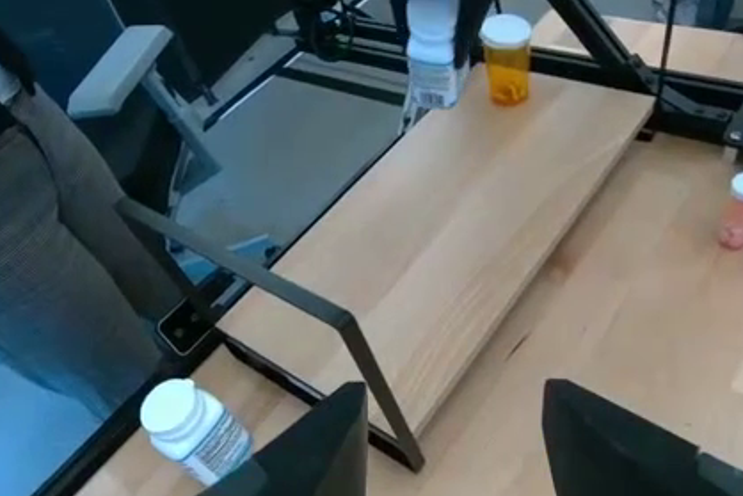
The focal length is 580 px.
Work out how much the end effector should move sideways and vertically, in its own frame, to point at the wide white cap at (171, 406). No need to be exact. Left by 17 centimetres, down by 14 centimetres.
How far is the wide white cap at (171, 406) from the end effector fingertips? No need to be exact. Around 32 centimetres.
